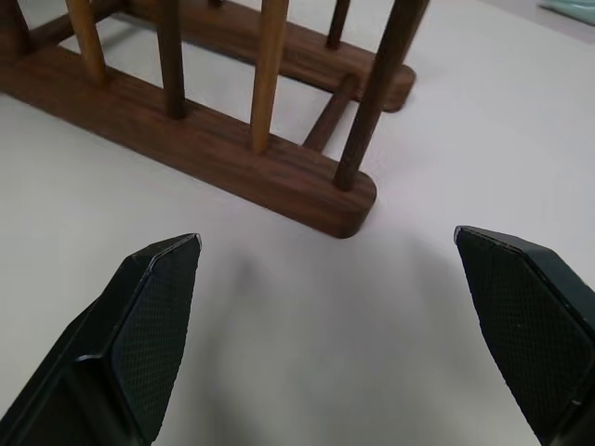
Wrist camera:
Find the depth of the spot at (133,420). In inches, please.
2.5 inches

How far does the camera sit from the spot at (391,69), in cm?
11.5 centimetres

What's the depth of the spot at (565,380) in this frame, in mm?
61 millimetres

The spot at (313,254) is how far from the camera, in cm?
15.1 centimetres

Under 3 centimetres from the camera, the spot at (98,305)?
no

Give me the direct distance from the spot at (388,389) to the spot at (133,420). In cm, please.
8.1 centimetres

